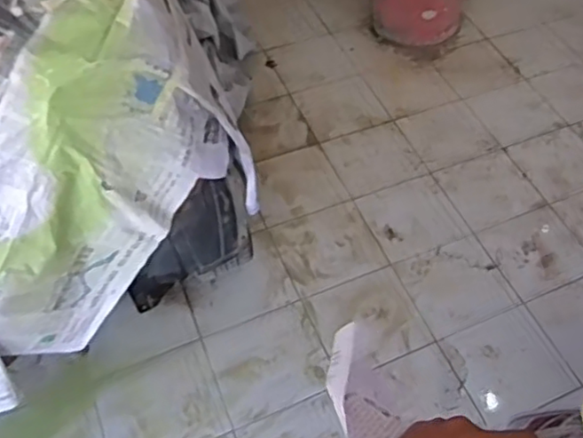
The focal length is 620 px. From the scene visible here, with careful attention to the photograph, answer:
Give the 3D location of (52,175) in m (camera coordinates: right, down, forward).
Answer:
(-0.386, -0.069, 1.144)

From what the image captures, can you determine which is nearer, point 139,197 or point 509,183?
point 139,197

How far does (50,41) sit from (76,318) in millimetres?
607

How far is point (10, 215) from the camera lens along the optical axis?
117.9cm

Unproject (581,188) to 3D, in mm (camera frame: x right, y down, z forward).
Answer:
(1051, -112, 2125)

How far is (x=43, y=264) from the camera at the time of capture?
1235 mm

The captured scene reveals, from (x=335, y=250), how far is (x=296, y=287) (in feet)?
0.62

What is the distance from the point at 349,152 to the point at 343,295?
644mm

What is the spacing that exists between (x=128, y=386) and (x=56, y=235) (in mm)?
716

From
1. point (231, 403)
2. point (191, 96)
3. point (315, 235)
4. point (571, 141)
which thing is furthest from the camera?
point (571, 141)

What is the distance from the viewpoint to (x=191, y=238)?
5.252 ft

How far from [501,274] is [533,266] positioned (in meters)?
0.12

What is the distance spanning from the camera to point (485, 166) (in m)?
2.20

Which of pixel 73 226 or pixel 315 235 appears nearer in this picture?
pixel 73 226

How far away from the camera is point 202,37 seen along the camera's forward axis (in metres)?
2.04

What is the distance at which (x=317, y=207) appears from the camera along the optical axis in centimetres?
216.4

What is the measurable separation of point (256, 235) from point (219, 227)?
0.49 meters

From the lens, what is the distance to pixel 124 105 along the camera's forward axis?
1.15 m

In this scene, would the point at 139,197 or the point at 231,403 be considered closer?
the point at 139,197

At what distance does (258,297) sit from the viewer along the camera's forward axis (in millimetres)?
1931

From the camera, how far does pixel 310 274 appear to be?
1.98 m

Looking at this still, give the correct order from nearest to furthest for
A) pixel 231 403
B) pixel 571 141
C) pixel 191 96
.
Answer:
pixel 191 96
pixel 231 403
pixel 571 141

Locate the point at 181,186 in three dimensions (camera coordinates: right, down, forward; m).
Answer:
(-0.207, -0.062, 1.305)
